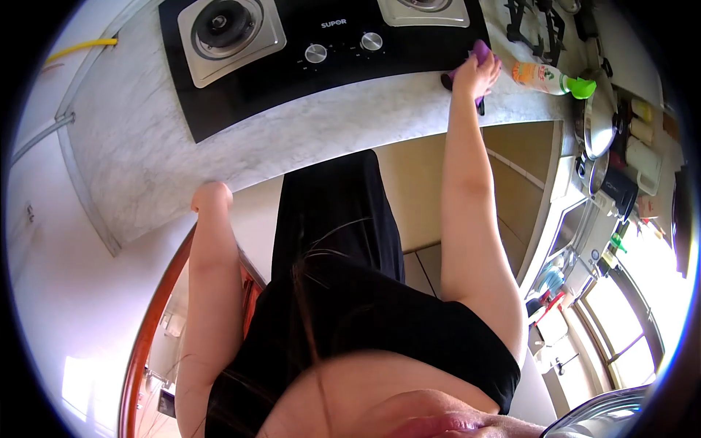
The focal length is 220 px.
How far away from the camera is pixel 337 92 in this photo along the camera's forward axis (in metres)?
0.39

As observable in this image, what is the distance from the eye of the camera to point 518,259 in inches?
42.26

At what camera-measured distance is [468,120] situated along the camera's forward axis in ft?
1.09

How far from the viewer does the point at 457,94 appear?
13.50 inches

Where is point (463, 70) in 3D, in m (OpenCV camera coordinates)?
(0.234, -0.310, 0.321)

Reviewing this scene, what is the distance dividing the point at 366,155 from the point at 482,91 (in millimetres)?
535

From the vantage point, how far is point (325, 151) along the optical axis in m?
0.46

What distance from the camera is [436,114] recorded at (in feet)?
1.39

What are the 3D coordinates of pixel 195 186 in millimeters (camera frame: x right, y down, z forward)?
(-380, -98, 460)

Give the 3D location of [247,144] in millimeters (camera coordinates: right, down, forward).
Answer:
(-212, -173, 421)

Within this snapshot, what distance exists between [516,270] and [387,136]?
1.30 meters

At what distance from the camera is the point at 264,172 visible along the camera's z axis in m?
0.46

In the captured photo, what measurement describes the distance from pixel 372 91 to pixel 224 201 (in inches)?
14.81

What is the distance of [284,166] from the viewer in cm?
46.0

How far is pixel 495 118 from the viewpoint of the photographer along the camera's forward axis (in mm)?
433

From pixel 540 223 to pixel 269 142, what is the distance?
1147 mm

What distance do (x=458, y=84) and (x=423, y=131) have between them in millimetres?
141
